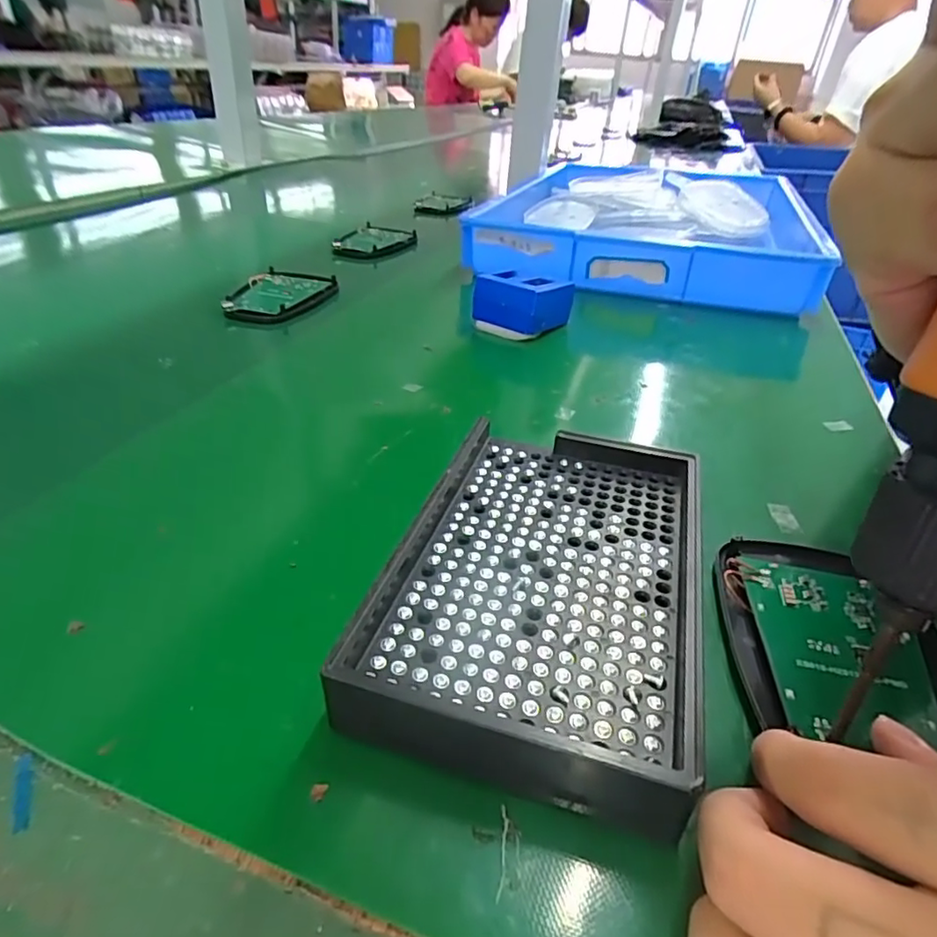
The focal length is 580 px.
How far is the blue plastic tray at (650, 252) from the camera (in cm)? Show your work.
Edge pixels: (461, 216), (841, 261)
True size ≈ 39.2 cm
Apparent size = √((841 − 461)² + (261 − 216)²) = 383 px
Depth = focal length × true size ÷ apparent size = 580 × 39.2 ÷ 383 = 59.4 cm
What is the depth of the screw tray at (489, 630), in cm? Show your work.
Edge pixels: (561, 431), (561, 806)
True size ≈ 11.8 cm
Apparent size = 806 − 431 = 375 px
Depth = focal length × true size ÷ apparent size = 580 × 11.8 ÷ 375 = 18.3 cm
